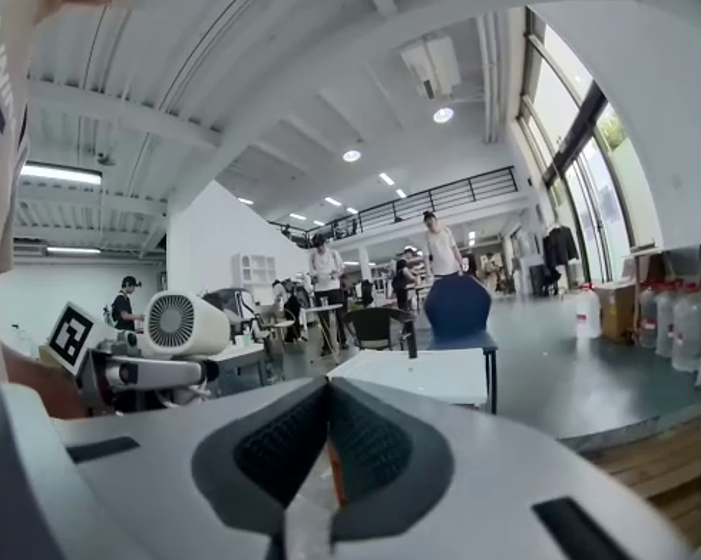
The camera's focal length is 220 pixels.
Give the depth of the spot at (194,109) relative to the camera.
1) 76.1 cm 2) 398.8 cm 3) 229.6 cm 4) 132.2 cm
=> 4
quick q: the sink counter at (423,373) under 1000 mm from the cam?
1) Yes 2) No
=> 1
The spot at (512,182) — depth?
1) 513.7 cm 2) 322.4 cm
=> 1
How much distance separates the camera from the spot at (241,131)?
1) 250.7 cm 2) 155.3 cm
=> 2
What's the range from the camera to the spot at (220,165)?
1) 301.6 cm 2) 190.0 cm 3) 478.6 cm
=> 2
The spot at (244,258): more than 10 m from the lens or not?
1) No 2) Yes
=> 1
